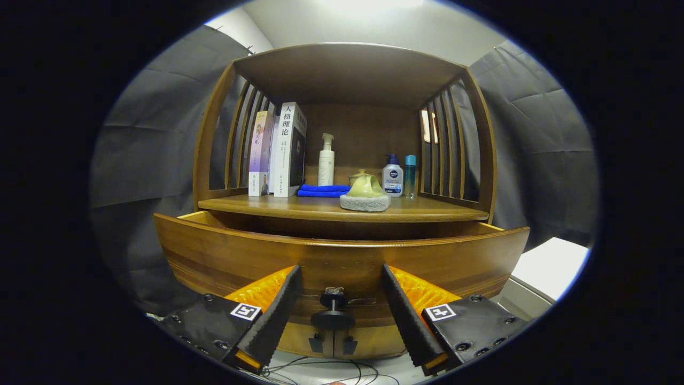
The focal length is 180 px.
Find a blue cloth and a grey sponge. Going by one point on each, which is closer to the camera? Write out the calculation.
Blue cloth: at (307, 187), depth: about 42.1 cm
Grey sponge: at (359, 203), depth: about 25.4 cm
Comparison: 25.4 < 42.1
Closer: grey sponge
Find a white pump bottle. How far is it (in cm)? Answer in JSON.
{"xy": [326, 155], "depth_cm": 47.3}
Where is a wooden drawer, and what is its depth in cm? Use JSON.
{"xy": [226, 247], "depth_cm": 14.1}
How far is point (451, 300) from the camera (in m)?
0.08
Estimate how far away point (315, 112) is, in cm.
55.2
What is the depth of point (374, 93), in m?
0.46
